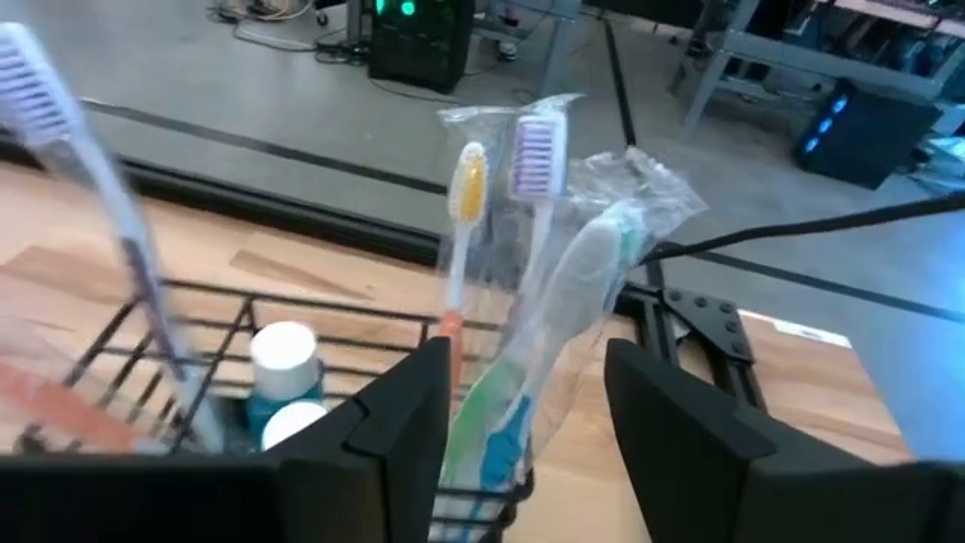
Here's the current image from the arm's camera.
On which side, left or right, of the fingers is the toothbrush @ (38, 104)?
left

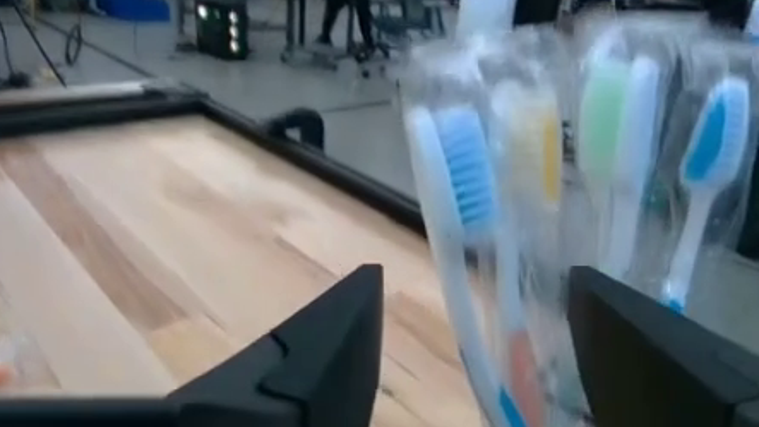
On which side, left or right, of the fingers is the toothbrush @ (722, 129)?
right

